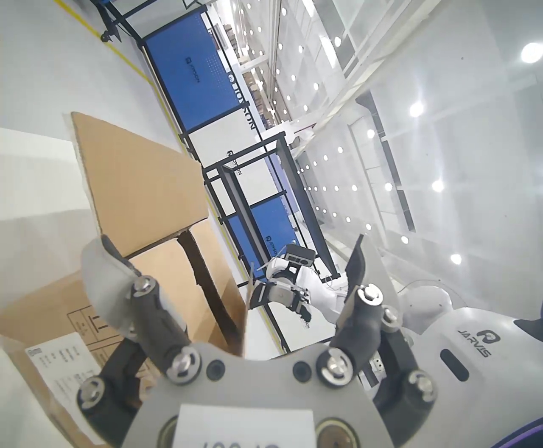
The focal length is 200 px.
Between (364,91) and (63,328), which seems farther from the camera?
(364,91)

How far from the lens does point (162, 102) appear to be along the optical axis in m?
3.129

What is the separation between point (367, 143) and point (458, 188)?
2270 mm

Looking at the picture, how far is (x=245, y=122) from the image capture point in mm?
3145

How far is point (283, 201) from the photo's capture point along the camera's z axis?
10.647 ft

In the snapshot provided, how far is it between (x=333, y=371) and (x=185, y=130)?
3.761m

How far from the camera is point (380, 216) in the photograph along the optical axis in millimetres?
5574

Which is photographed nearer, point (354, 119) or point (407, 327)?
point (407, 327)

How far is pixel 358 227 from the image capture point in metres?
6.353

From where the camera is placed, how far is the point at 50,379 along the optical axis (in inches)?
6.87

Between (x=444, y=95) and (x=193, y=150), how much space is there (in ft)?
14.631

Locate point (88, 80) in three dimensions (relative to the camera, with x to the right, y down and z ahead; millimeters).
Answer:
(-1376, -1181, 1502)

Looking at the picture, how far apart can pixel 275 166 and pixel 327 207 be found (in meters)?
4.441

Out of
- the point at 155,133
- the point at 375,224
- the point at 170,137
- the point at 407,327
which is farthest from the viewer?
the point at 375,224

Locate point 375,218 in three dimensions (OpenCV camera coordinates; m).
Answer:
(3.307, -0.250, 5.744)

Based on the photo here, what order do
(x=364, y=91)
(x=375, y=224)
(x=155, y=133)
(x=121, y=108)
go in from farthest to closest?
(x=375, y=224) → (x=364, y=91) → (x=155, y=133) → (x=121, y=108)

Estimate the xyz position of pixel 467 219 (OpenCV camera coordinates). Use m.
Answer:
(4.167, -0.159, 3.816)

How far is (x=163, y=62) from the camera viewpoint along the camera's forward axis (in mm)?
3033

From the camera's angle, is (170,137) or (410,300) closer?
(410,300)

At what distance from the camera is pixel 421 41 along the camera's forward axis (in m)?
3.201

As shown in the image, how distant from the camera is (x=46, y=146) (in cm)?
29.9

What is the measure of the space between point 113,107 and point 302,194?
1.924m

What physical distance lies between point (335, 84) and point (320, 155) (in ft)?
6.768
